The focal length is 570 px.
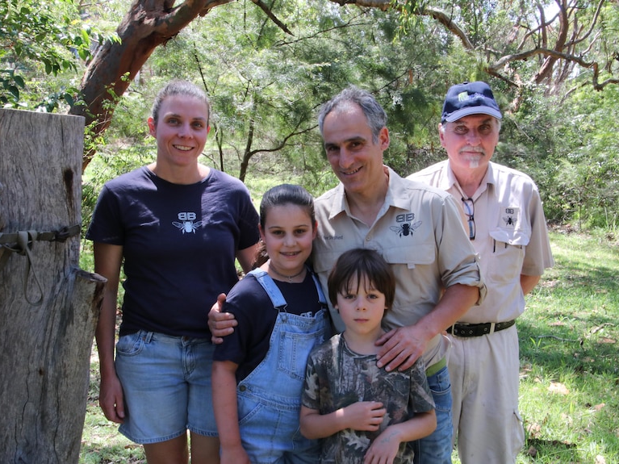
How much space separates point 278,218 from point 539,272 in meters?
1.48

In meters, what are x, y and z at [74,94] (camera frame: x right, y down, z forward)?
(-1.97, -1.15, 4.82)

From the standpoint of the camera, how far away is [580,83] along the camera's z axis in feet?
59.0

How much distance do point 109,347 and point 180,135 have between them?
915 mm

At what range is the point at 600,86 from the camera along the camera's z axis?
13.4m

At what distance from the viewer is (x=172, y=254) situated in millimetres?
2303

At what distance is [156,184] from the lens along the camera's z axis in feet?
7.78

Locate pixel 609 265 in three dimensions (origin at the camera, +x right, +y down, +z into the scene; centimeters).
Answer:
(469, 52, 884)

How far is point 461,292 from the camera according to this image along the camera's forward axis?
222 centimetres

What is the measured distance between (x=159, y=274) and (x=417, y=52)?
731cm

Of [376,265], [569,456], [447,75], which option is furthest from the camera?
[447,75]

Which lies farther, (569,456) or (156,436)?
(569,456)

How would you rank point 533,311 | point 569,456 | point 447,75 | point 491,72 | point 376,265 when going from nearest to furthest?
point 376,265 < point 569,456 < point 533,311 < point 447,75 < point 491,72

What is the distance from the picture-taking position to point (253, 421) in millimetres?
2162

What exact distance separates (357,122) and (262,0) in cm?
659

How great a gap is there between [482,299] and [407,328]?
1.36ft

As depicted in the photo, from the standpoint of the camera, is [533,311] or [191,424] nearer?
[191,424]

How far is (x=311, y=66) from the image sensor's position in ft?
22.8

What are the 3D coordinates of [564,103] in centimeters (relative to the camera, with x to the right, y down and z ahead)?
(639, -321, 1417)

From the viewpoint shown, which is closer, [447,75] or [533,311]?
[533,311]

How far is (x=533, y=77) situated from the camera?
1630 cm

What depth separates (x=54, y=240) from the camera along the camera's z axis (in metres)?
1.89

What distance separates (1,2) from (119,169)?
1941 millimetres
